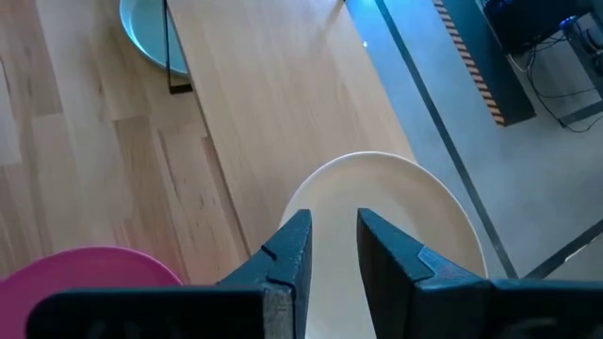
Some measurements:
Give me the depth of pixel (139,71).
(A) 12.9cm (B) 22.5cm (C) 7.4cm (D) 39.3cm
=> (D) 39.3cm
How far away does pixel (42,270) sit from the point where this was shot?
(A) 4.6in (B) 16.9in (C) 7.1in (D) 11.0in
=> (D) 11.0in
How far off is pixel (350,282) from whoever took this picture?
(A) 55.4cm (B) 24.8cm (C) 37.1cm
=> (B) 24.8cm
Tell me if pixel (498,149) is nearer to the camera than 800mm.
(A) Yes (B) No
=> (B) No
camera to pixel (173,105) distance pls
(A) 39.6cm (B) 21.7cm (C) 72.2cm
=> (A) 39.6cm
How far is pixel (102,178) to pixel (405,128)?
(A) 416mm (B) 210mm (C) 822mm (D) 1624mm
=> (D) 1624mm
